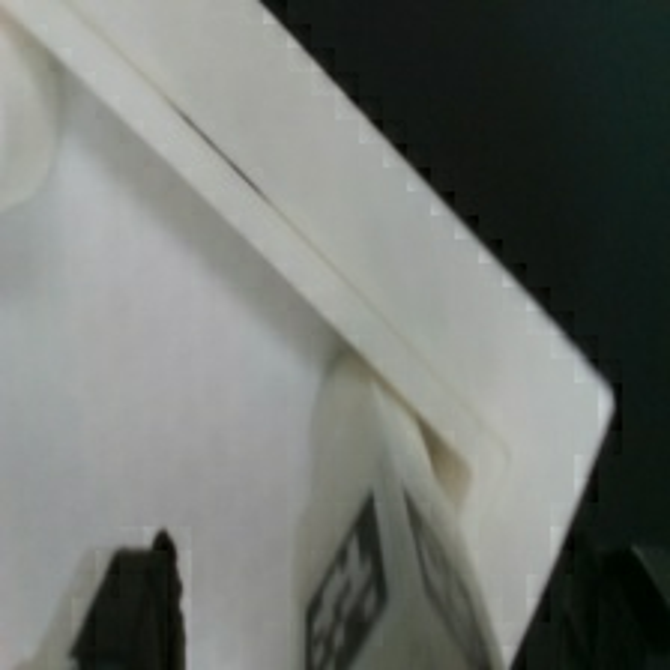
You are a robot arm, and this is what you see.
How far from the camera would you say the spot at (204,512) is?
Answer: 15.4 cm
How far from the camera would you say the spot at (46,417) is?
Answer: 14.7 cm
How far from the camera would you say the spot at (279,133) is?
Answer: 11.1 cm
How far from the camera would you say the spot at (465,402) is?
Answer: 12.3 cm
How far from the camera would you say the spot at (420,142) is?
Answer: 14.1 cm
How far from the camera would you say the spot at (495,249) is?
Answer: 14.7 cm
